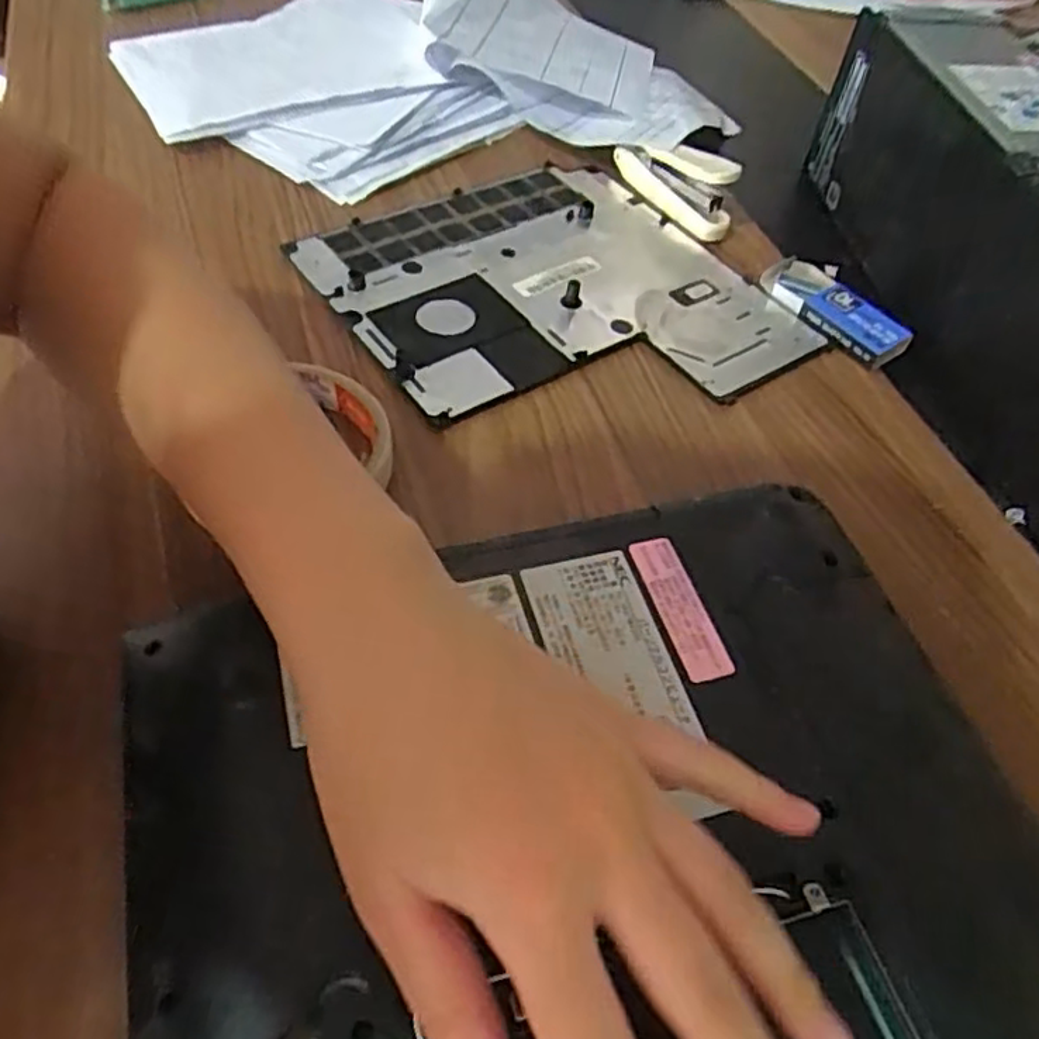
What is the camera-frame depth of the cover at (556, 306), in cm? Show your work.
Edges: (284, 245), (825, 347)
Physical span parallel to the image plane ≈ 29.7 cm
Apparent span = √((825 − 284)² + (347 − 245)²) = 551 px
Focal length ≈ 810 px
Depth = focal length × physical span / apparent span = 810 × 29.7 / 551 = 43.7 cm
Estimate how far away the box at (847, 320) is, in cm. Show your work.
Edges: (773, 268), (899, 356)
Physical span parallel to the image plane ≈ 8.3 cm
Apparent span = √((899 − 773)² + (356 − 268)²) = 154 px
Depth = focal length × physical span / apparent span = 810 × 8.3 / 154 = 43.7 cm
